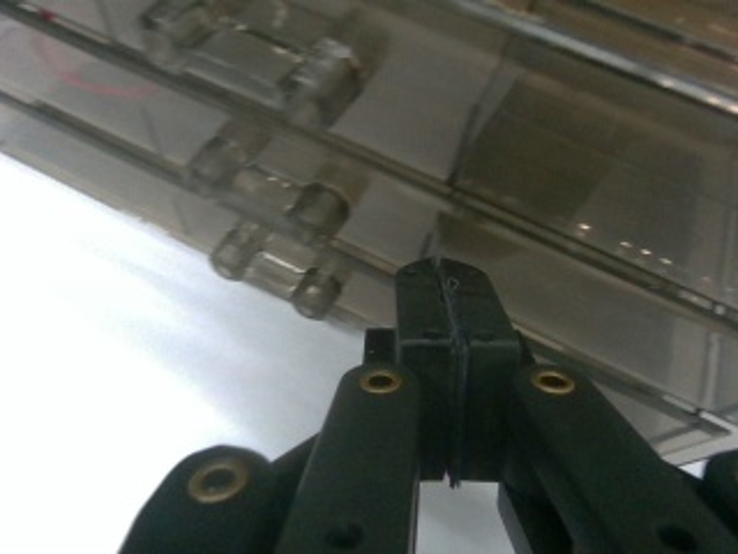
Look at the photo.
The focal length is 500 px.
depth offset pixel (713, 375) relative to pixel (457, 342) (mm):
22
estimated 3D distance, pixel (711, 169) to pixel (31, 453) (mm):
157
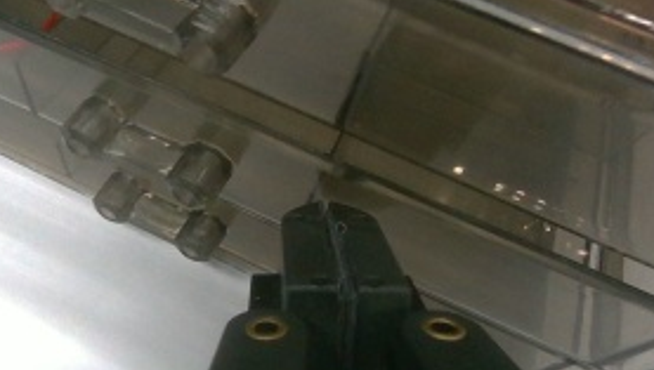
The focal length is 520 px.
depth offset pixel (107, 305) relative to pixel (537, 97) (mm):
59
estimated 3D distance, pixel (619, 67) to pixel (291, 307) (mm):
53
